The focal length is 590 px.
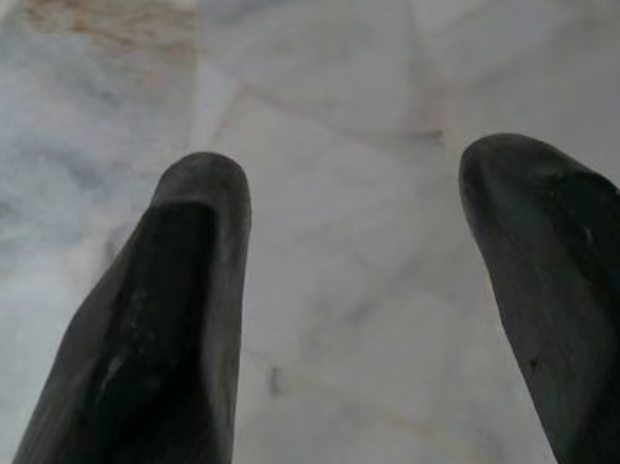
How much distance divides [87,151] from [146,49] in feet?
0.56

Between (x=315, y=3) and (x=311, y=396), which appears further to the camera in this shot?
(x=315, y=3)

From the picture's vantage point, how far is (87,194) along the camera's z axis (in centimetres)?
75.4

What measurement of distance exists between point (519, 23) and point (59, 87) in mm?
672

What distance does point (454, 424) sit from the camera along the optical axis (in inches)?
27.27

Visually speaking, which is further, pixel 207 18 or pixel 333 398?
pixel 207 18

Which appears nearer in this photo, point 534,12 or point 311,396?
point 311,396

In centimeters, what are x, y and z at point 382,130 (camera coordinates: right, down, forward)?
(10.1, -14.2, 81.5)

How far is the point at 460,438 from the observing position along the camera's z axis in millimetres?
689

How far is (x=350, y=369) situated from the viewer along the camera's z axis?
2.309 ft

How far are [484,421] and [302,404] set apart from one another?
21.0 centimetres

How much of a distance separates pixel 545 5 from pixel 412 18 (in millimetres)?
203

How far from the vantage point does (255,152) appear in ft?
2.59

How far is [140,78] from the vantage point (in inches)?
31.82

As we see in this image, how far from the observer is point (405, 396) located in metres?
0.70

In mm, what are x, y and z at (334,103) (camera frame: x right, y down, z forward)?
(35, -182, 820)

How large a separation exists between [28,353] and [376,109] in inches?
21.47

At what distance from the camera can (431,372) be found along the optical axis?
707 millimetres

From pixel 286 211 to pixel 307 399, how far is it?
23.2 cm

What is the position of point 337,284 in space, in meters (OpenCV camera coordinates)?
(0.034, 0.063, 0.734)

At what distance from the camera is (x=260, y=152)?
78.9cm
